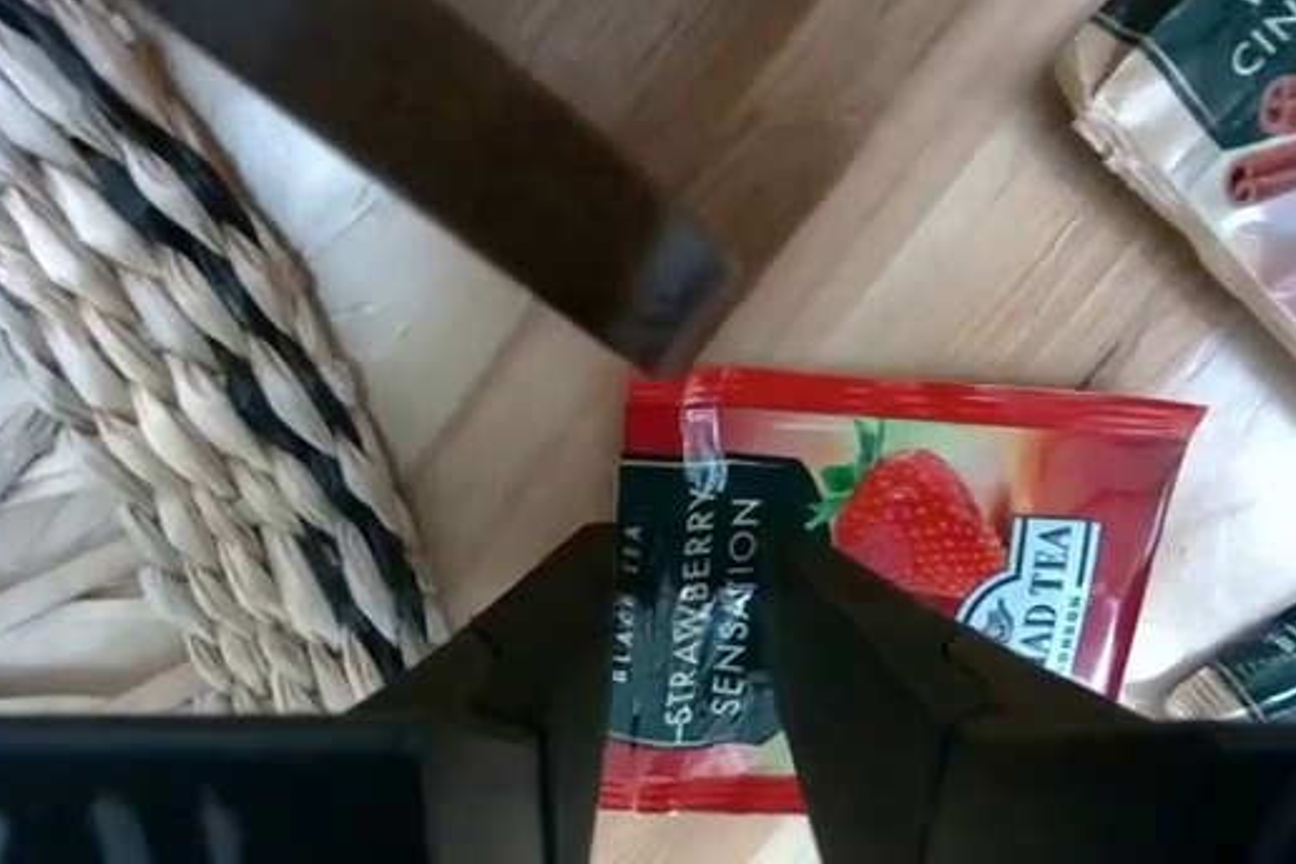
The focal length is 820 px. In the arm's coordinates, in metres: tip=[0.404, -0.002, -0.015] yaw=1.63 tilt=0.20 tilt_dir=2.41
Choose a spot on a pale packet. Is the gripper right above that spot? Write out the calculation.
Pale packet: pixel (1282, 146)
Where the gripper would land: (692, 561)
Error right in the picture ≈ 0.063 m
Error up in the picture ≈ 0.052 m
Picture right, in the arm's axes = (cos(yaw), sin(yaw)) = (cos(1.63), sin(1.63)) = (-0.059, 0.998)
Picture up, in the arm's axes = (-sin(yaw), cos(yaw)) = (-0.998, -0.059)
Move = error right × picture right + error up × picture up = 0.063 × (-0.059, 0.998) + 0.052 × (-0.998, -0.059) = (-0.056, 0.060) m
New position = tip + move = (0.404, -0.002) + (-0.056, 0.060) = (0.348, 0.058) m
Distance to move = √((-0.056)² + 0.060²) = 0.082 m
Lined up (within 0.02 m)? 0.082 ≥ 0.02, so no
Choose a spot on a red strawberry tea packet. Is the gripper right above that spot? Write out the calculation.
Red strawberry tea packet: pixel (915, 518)
Where the gripper would land: (692, 561)
Error right in the picture ≈ 0.026 m
Error up in the picture ≈ 0.009 m
Picture right, in the arm's axes = (cos(yaw), sin(yaw)) = (cos(1.63), sin(1.63)) = (-0.059, 0.998)
Picture up, in the arm's axes = (-sin(yaw), cos(yaw)) = (-0.998, -0.059)
Move = error right × picture right + error up × picture up = 0.026 × (-0.059, 0.998) + 0.009 × (-0.998, -0.059) = (-0.011, 0.025) m
New position = tip + move = (0.404, -0.002) + (-0.011, 0.025) = (0.393, 0.023) m
Distance to move = √((-0.011)² + 0.025²) = 0.027 m
Lined up (within 0.02 m)? 0.027 ≥ 0.02, so no
